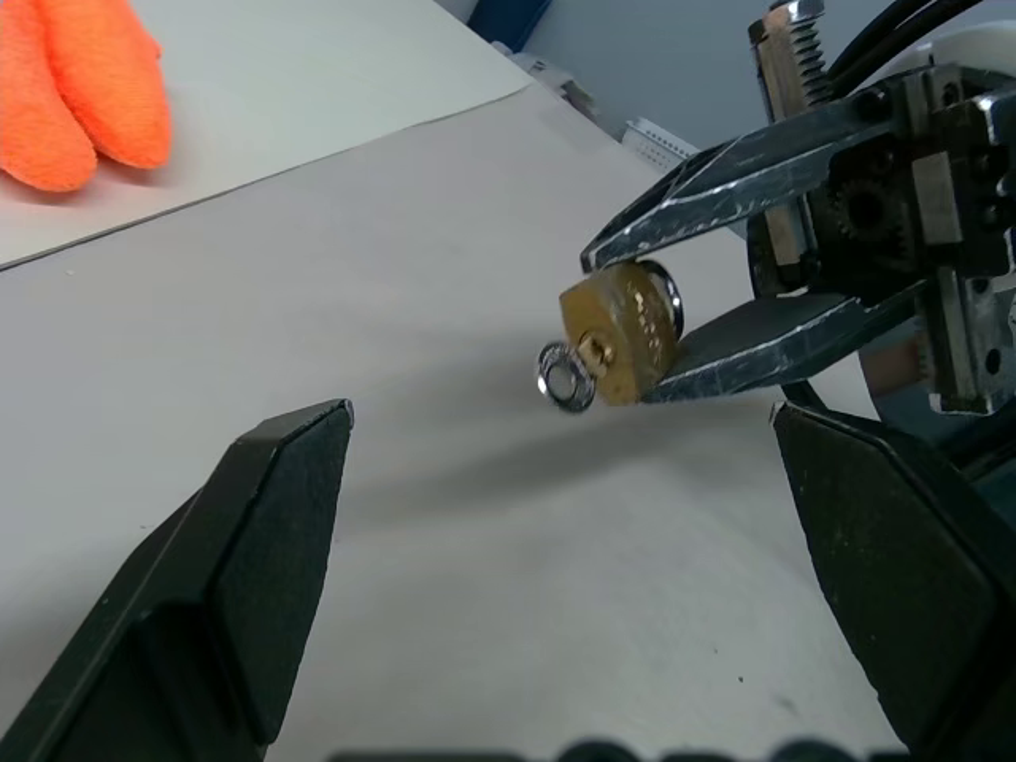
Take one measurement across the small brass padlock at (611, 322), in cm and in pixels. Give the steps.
Real span ≈ 2.6 cm
Opposite edges: (611, 267), (611, 404)
Apparent span = 404 - 267 = 137 px
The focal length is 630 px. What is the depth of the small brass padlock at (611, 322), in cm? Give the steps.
Depth = focal length * real span / apparent span = 630 * 2.6 / 137 = 12.0 cm
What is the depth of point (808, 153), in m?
0.117
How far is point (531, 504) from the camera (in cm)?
22.9
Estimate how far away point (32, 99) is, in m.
0.186
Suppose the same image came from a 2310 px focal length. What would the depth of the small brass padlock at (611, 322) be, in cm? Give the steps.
Depth = focal length * real span / apparent span = 2310 * 2.6 / 137 = 43.8 cm
